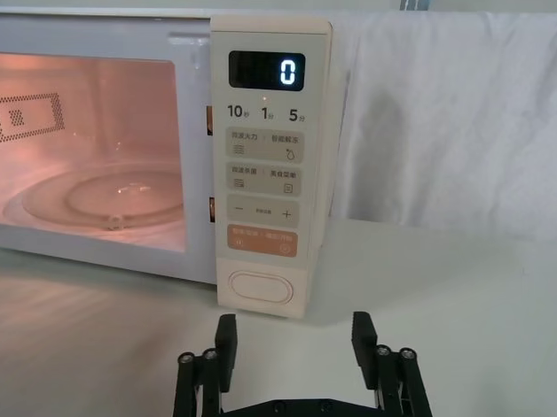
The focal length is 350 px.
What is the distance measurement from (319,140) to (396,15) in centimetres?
39.3

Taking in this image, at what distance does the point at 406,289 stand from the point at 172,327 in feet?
0.812

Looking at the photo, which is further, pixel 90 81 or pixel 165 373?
pixel 90 81

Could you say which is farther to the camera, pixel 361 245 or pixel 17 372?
pixel 361 245

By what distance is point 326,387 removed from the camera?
0.265 m

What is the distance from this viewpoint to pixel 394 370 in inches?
5.62

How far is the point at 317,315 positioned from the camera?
1.113 ft

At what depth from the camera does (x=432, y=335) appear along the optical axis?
12.69 inches

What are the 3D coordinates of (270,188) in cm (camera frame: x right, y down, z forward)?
(-0.6, -1.5, 26.7)

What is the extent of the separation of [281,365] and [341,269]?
0.529ft

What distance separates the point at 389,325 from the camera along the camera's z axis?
1.089 ft

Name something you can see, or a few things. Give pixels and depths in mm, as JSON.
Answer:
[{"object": "button", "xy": [259, 287], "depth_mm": 305}, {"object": "display", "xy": [267, 70], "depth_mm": 234}]

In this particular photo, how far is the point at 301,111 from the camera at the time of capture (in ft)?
0.791

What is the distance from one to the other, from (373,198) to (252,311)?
1.228 feet

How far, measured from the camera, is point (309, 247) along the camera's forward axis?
0.924 ft

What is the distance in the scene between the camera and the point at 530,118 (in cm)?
52.3

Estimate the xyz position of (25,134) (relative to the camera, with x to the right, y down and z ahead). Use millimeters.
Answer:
(-346, -102, 472)
